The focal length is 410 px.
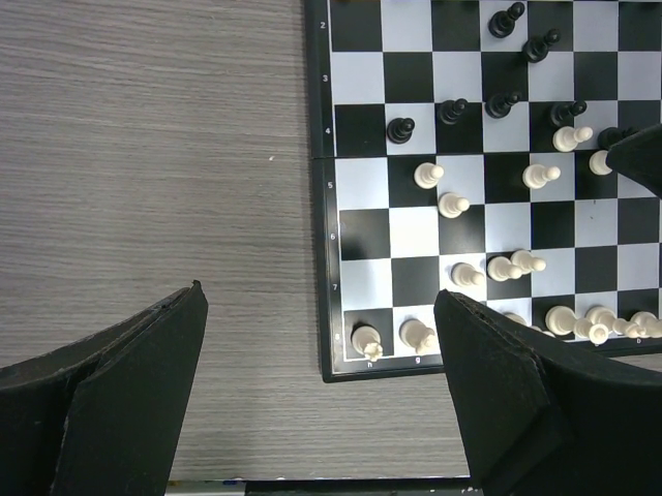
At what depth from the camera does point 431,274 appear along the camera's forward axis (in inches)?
10.16

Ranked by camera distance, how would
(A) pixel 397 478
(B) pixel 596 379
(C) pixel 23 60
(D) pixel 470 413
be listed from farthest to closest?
1. (A) pixel 397 478
2. (C) pixel 23 60
3. (D) pixel 470 413
4. (B) pixel 596 379

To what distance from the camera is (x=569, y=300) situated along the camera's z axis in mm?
269

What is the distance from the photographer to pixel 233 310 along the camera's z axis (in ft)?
0.863

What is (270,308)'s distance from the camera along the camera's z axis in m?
0.265

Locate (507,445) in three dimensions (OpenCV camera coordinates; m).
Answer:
(0.041, 0.046, 0.094)

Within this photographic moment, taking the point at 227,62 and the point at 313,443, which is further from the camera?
the point at 313,443

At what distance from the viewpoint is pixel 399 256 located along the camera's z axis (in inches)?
10.05

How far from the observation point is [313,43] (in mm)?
242

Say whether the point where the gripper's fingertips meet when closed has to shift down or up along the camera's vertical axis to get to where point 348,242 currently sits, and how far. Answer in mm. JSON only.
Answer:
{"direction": "up", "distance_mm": 23}

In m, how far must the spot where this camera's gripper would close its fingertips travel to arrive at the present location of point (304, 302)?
0.120

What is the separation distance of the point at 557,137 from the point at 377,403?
210 millimetres

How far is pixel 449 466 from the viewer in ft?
0.938

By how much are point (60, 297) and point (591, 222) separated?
1.134ft

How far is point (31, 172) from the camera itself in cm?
24.5

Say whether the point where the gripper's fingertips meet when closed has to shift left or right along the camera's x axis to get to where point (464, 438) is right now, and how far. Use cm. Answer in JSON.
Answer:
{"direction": "right", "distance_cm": 4.4}

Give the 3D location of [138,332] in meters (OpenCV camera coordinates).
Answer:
(-0.047, 0.020, 0.098)

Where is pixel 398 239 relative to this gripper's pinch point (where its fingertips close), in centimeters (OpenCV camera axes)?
(4.5, -2.5, 10.5)

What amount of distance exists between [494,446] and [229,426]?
21.1cm

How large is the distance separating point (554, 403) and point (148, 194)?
24.5 cm

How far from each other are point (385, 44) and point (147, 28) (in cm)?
14.6

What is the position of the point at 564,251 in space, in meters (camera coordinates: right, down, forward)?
(0.154, 0.001, 0.266)

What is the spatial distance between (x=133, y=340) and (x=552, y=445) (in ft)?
0.297

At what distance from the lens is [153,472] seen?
0.103 meters

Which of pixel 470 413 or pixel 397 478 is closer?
pixel 470 413

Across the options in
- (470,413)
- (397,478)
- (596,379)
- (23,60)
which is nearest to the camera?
(596,379)

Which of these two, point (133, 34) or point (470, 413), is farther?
point (133, 34)
